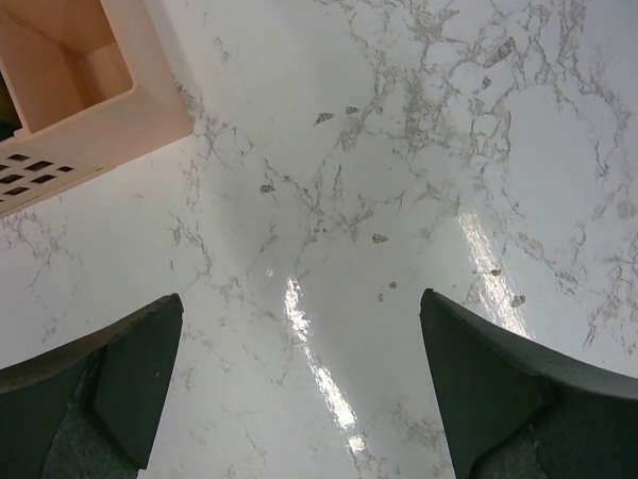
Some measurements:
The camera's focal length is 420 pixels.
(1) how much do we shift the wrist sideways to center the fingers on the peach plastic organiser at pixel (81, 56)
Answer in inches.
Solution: Should be 6.1 in to the left.
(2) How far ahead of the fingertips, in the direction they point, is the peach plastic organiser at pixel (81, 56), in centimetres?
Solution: The peach plastic organiser at pixel (81, 56): 21.2 cm.
